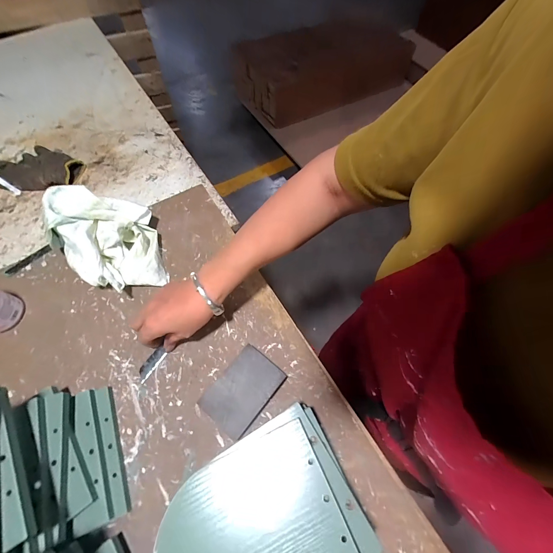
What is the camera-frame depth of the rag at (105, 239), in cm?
43.5
